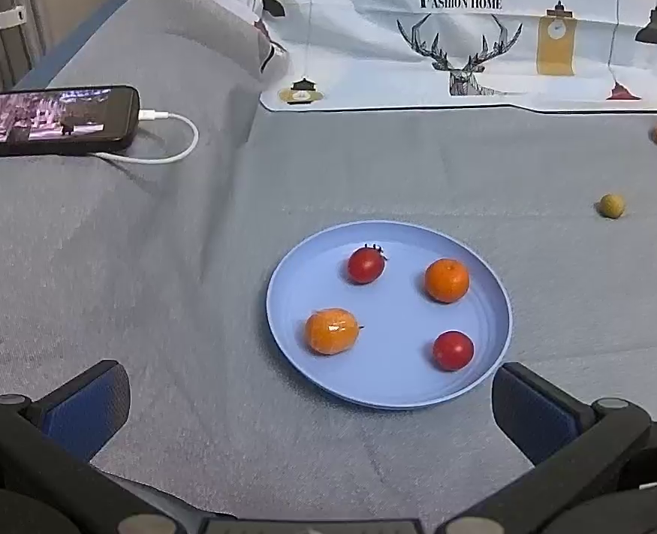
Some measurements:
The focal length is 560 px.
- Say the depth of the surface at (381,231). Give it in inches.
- It's roughly 20 inches from the lens.
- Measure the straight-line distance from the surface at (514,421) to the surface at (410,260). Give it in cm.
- 38 centimetres or so.
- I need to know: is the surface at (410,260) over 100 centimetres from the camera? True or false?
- False
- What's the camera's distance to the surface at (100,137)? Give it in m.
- Depth: 0.36 metres.
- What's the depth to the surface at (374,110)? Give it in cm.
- Roughly 72 centimetres.
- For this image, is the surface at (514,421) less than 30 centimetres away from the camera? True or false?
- True
